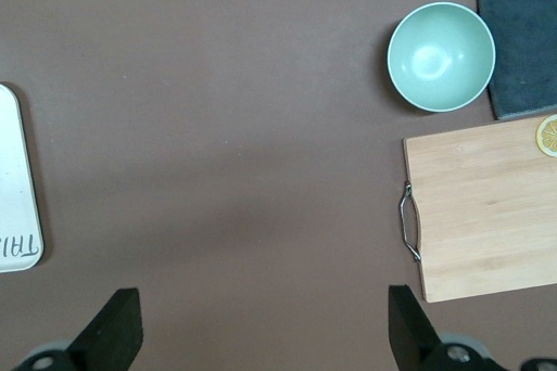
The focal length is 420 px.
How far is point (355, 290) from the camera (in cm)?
60.0
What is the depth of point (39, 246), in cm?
58.8
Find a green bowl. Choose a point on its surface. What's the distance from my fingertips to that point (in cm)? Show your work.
Where the fingertips would meet: pixel (265, 293), depth ≈ 16.4 cm
Green bowl: pixel (441, 51), depth ≈ 55.6 cm
Forward = object depth − fingertip depth = 55.6 − 16.4 = 39.2 cm
Right of the fingertips ≈ 20.7 cm
Down from the fingertips ≈ -17.8 cm
Total distance = √(forward² + right² + down²) = √(39.2² + 20.7² + (-17.8)²) = 47.8 cm
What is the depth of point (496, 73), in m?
0.565
